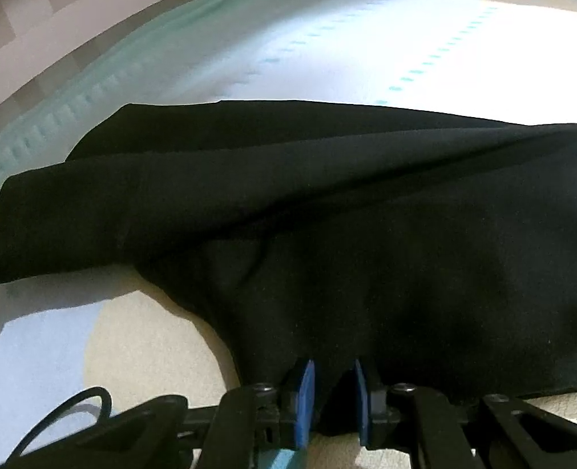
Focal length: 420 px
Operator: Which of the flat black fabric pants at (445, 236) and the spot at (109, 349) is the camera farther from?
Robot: The spot at (109, 349)
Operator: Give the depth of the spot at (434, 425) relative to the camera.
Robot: 7.3 cm
